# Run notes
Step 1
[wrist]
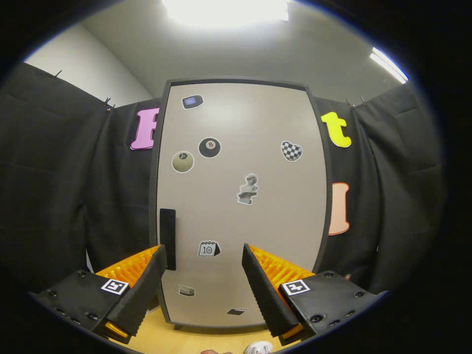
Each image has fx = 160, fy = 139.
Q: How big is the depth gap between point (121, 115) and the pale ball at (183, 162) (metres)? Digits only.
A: 0.525
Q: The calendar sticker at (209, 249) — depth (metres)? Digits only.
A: 0.273
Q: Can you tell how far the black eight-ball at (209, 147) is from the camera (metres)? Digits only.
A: 0.300
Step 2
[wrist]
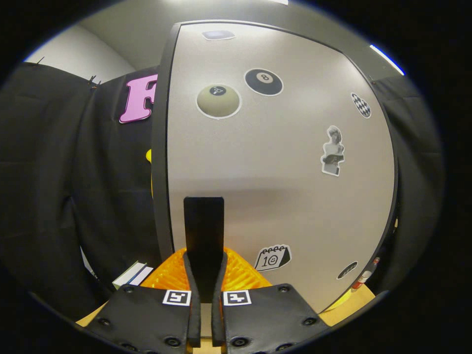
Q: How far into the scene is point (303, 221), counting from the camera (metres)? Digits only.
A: 0.157
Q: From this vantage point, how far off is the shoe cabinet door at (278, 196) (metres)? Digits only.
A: 0.152
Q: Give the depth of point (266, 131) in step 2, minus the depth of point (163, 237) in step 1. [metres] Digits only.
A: -0.105
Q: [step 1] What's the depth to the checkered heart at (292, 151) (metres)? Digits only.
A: 0.310
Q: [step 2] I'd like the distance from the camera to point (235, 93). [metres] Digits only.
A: 0.145
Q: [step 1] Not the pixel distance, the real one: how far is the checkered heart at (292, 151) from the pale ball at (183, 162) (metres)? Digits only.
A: 0.214
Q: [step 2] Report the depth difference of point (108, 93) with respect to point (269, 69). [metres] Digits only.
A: 0.419
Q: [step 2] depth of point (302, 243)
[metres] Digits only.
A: 0.159
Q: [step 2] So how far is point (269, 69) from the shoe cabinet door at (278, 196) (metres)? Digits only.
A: 0.167
